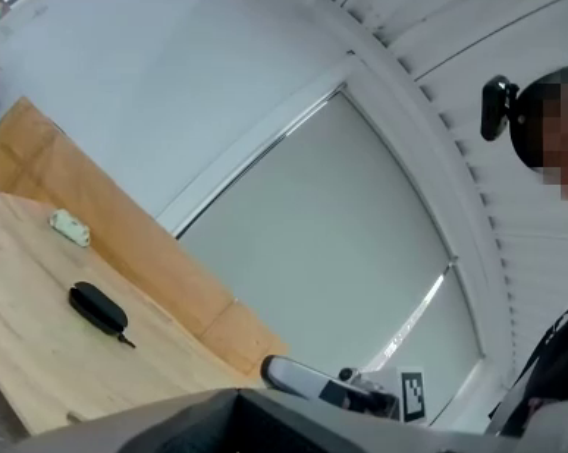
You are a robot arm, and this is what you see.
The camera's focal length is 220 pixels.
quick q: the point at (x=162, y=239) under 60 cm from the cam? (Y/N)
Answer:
N
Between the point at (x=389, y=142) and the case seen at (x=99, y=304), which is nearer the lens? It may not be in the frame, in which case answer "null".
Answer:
case seen at (x=99, y=304)
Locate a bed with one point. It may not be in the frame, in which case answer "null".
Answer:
null
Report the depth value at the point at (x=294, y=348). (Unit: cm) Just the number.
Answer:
122.1
